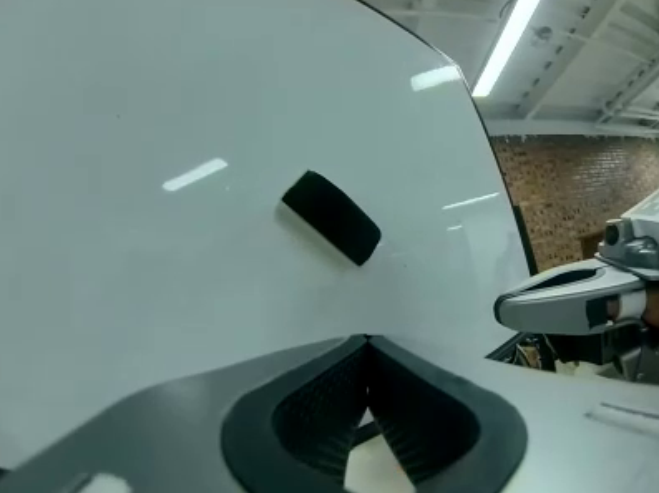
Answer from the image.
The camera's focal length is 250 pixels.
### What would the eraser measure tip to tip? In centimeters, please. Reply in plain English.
Roughly 12.1 centimetres.

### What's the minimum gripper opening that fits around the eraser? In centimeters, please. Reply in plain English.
Looks like 5.1 centimetres.

